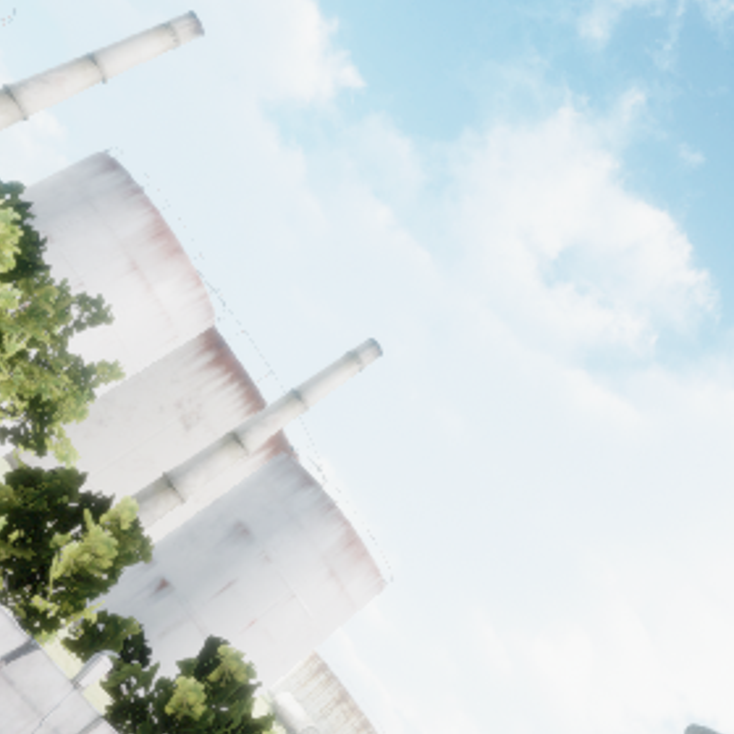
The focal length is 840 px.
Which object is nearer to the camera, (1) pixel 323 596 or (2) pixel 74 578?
(2) pixel 74 578

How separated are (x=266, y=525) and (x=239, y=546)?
214 cm

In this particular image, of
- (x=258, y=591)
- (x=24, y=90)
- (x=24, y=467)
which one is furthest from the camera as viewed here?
(x=258, y=591)

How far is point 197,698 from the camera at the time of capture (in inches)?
1108

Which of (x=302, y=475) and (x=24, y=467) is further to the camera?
(x=302, y=475)

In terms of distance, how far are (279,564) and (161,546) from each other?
8816mm

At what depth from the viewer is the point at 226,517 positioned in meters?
62.2

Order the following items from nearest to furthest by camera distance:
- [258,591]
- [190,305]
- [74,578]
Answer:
[74,578] < [190,305] < [258,591]

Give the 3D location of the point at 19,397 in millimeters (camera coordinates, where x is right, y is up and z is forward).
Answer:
(-9120, -658, 24804)

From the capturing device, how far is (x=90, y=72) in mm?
49805

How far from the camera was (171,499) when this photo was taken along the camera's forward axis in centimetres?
5553

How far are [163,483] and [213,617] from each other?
32.6 feet

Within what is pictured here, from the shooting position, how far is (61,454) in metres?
25.5

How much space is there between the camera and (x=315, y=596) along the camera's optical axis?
6071cm

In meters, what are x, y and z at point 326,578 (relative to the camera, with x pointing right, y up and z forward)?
(-2.22, -14.34, 60.79)

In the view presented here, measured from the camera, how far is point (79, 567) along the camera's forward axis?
24310mm

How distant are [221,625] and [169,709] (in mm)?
31681

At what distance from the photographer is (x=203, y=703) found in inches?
1142

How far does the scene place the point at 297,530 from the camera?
60.7 metres

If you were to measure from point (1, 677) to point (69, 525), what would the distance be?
3.92 m

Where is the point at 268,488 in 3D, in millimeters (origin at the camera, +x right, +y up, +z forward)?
(-6417, -8414, 62972)

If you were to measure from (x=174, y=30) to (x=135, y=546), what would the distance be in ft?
119
